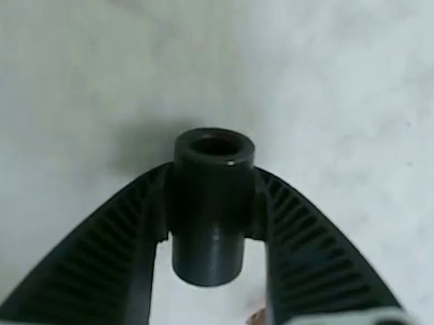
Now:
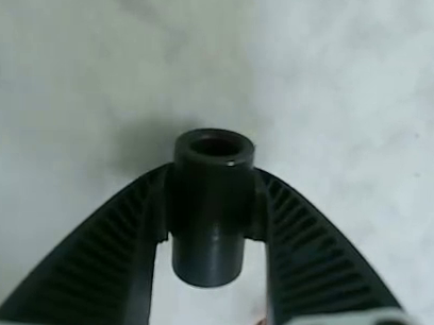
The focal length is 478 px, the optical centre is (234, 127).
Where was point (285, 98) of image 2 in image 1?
[274, 89]
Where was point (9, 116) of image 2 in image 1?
out of view
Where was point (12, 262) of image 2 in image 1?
[5, 260]
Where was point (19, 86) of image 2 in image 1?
[7, 83]
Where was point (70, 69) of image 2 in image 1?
[57, 65]
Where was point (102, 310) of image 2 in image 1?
on the gripper
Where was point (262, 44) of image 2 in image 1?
[249, 35]
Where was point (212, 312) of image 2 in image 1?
[207, 306]
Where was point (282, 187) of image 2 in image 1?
on the gripper
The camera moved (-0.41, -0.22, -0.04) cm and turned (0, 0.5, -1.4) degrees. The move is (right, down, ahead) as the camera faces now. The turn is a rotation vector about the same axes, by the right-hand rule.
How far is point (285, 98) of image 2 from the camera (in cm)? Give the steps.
Match in image 1: (274, 89)
Lens distortion: small
Without the rotation = (274, 89) rotated by (0, -0.5, 1.4) degrees = (271, 90)
Parallax in x = 271 - 285 = -14 px
Pixels from centre = 271 - 234 = 37 px
Depth = (focal length · move right - pixels from centre · move ahead) / parallax = (478 · (-0.41) - 37 · (-0.04)) / (-14) = (-195.98 - (-1.48)) / (-14) = -194.5 / (-14) = 13.9 cm
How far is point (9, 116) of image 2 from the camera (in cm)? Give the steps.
Match in image 1: out of view, so can't triangulate
Estimated depth ≈ 12.6 cm
